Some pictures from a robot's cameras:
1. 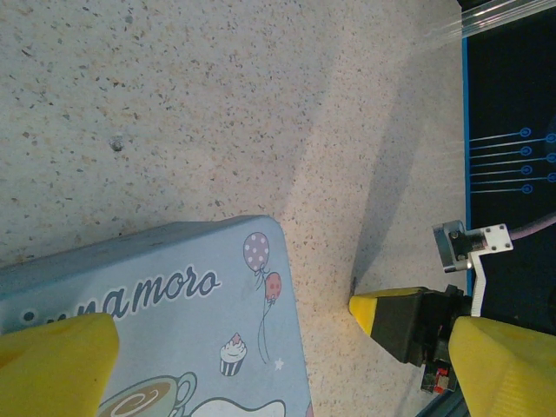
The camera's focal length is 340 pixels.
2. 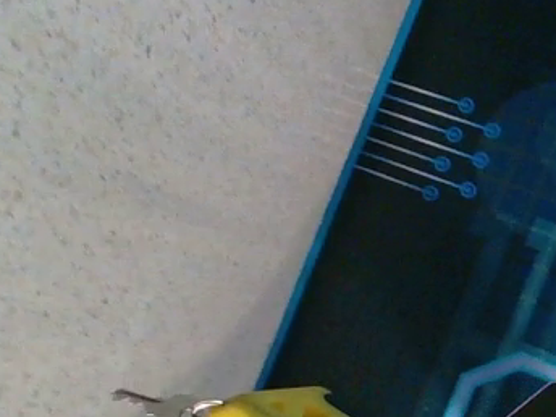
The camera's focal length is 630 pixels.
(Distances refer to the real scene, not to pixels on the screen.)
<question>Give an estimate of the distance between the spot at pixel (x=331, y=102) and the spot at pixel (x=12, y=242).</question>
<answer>A straight line from the spot at pixel (x=331, y=102) to the spot at pixel (x=12, y=242) would be 370 millimetres long.</answer>
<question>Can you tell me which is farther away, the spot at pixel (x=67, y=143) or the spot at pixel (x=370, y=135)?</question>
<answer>Looking at the spot at pixel (x=67, y=143) and the spot at pixel (x=370, y=135), the one further back is the spot at pixel (x=370, y=135).</answer>
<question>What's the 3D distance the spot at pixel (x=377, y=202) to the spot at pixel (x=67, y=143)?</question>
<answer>The straight-line distance between the spot at pixel (x=377, y=202) and the spot at pixel (x=67, y=143) is 499 millimetres.</answer>
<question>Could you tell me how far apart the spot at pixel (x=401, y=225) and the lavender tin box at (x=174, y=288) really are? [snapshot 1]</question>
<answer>Straight-line distance, the spot at pixel (x=401, y=225) to the lavender tin box at (x=174, y=288): 371 millimetres.</answer>
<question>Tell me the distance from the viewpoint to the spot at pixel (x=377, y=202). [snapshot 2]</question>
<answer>Relative to the camera, the spot at pixel (x=377, y=202) sits at a depth of 747 millimetres.</answer>
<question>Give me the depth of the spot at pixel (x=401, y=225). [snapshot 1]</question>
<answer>The camera is separated from the spot at pixel (x=401, y=225) by 435 millimetres.</answer>
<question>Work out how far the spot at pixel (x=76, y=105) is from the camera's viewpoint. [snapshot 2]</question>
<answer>The depth at the spot at pixel (x=76, y=105) is 295 millimetres.</answer>
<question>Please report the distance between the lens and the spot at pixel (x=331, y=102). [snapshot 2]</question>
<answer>The depth at the spot at pixel (x=331, y=102) is 596 millimetres.</answer>
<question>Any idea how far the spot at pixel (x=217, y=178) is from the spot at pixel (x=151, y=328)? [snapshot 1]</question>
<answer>The direct distance between the spot at pixel (x=217, y=178) and the spot at pixel (x=151, y=328) works out to 130 millimetres.</answer>
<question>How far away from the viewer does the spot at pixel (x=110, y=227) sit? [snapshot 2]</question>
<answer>The z-distance from the camera to the spot at pixel (x=110, y=227) is 352 millimetres.</answer>
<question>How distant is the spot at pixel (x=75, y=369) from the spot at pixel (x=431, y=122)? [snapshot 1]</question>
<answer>The 3D distance between the spot at pixel (x=431, y=122) and the spot at pixel (x=75, y=369) comes to 562 millimetres.</answer>
